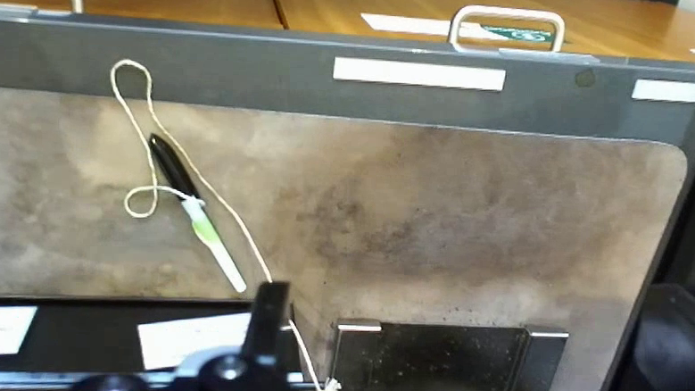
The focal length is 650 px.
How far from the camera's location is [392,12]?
73.3 centimetres

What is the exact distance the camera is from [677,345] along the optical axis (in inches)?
5.59

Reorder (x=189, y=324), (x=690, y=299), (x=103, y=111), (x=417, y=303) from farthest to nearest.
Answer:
(x=417, y=303) > (x=189, y=324) > (x=103, y=111) > (x=690, y=299)

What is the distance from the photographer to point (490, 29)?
60.7 centimetres

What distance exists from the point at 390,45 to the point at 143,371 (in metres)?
0.283

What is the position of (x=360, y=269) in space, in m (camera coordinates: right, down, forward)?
(0.011, 0.061, 0.533)

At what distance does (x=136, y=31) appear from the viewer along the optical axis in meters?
0.438

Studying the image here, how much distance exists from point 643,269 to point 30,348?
0.499 metres

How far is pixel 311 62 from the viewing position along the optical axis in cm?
46.2

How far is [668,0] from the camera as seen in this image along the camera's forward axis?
1290mm

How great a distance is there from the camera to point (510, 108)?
1.629ft

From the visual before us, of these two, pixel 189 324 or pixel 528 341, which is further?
pixel 528 341

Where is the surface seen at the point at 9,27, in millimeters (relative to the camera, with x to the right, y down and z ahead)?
(-216, -107, 426)

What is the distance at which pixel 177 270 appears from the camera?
0.510 m

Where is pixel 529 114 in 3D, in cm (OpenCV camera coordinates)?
(13.8, -6.1, 50.1)

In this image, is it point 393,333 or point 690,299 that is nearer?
point 690,299

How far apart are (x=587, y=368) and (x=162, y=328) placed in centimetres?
39.6

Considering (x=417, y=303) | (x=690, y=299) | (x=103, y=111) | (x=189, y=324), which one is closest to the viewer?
(x=690, y=299)

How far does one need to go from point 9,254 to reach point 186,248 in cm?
12.9

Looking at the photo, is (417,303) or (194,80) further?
(417,303)

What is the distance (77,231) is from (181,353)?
12.2 cm

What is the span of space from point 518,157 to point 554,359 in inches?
7.98

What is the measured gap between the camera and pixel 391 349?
1.855 ft
